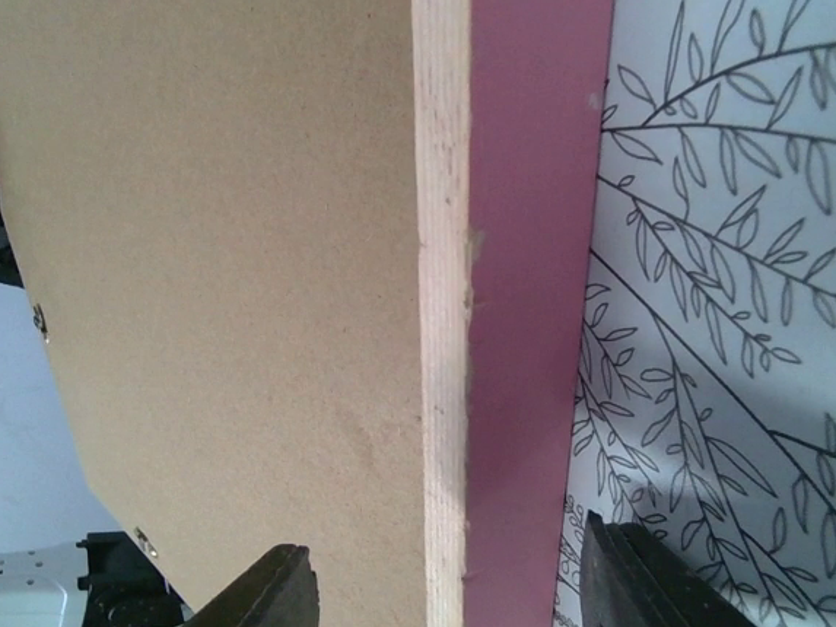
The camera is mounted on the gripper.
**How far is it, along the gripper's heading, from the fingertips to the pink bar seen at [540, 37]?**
approx. 1 centimeter

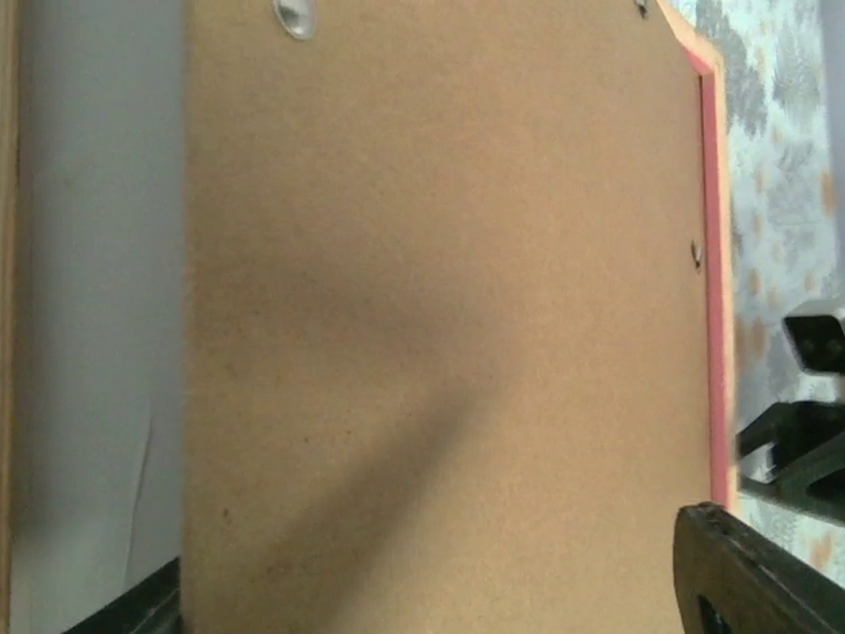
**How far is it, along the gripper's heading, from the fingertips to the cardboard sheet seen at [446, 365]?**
approx. 8 centimeters

